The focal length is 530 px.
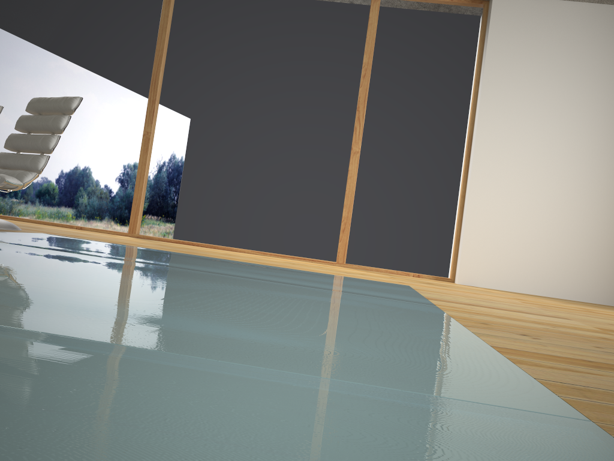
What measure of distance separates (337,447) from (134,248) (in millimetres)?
2892

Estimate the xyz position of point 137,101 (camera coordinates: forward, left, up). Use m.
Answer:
(4.85, 1.55, 1.03)

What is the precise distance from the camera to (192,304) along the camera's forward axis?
137 centimetres

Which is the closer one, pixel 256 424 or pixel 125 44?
pixel 256 424

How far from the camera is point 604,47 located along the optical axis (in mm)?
4367

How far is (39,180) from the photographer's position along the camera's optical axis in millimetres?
4882

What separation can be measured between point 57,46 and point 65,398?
5134 mm

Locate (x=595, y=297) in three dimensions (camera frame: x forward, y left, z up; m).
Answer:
(4.27, -2.31, -0.66)

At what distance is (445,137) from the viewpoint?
459 centimetres

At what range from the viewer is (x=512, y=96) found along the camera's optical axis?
4410mm

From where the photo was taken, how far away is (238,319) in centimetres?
123

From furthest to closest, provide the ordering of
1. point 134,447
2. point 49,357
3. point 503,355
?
point 503,355, point 49,357, point 134,447

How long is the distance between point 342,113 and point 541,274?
2.13m

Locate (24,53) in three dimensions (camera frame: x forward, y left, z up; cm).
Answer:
(496, 263, 150)

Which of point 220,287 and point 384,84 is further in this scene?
point 384,84

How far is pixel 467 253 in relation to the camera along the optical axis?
4.37 metres

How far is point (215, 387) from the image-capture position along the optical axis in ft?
2.27

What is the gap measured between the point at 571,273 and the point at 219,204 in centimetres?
300

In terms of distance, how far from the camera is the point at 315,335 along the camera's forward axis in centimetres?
116

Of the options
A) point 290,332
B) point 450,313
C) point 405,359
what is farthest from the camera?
point 450,313

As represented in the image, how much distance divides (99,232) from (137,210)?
392 mm

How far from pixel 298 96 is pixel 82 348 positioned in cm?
413

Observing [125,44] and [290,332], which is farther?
[125,44]
